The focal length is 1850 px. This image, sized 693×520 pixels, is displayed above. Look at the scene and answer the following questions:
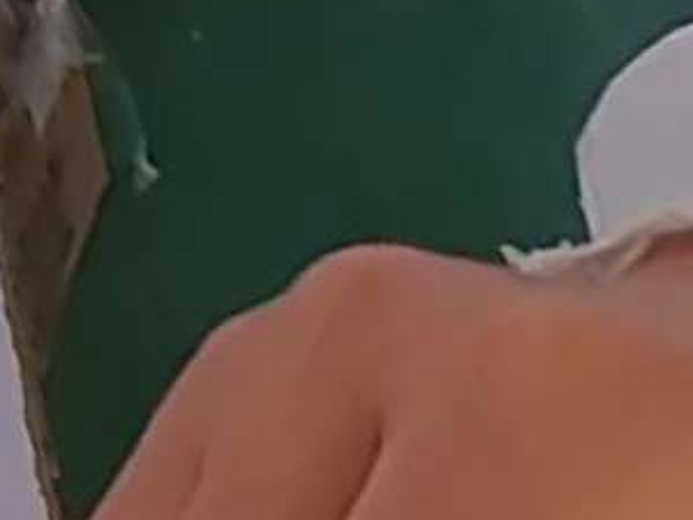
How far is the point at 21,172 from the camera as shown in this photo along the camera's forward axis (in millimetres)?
1341

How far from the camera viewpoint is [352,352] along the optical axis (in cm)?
17.0

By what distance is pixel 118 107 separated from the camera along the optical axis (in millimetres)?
1478

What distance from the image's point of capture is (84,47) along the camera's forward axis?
1.364 metres

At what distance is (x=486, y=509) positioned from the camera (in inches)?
6.13
